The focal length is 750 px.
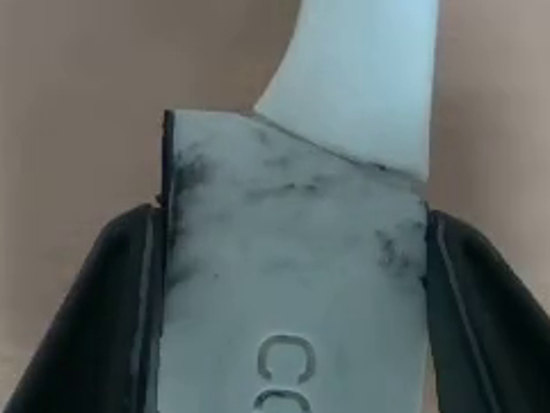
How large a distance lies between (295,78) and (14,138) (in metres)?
0.07

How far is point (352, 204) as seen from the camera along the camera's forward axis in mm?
126

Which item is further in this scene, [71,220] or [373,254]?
[71,220]

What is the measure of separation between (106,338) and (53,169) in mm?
79

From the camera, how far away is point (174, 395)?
119 millimetres

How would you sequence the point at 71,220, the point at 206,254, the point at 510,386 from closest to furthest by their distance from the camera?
the point at 510,386
the point at 206,254
the point at 71,220

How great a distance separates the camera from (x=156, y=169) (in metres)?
0.17

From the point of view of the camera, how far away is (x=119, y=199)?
0.542 ft

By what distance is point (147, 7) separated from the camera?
0.567 feet

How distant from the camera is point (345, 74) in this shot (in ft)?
0.42

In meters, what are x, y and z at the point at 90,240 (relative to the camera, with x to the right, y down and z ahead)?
(-0.042, 0.008, 0.164)

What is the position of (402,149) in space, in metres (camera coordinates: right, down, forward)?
(0.022, -0.010, 0.130)

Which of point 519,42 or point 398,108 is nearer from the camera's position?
point 398,108

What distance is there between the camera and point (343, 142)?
0.419 ft

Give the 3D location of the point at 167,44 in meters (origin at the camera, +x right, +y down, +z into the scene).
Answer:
(-0.025, -0.037, 0.171)

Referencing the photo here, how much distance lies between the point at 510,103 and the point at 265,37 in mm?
56

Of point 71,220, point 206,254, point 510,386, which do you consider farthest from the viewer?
point 71,220

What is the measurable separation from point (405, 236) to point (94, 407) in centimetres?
6.1

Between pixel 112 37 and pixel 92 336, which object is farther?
pixel 112 37

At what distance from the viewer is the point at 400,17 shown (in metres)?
0.13

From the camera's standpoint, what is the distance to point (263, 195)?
12.5cm

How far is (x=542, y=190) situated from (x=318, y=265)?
69 millimetres

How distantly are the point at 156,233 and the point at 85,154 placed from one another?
55mm
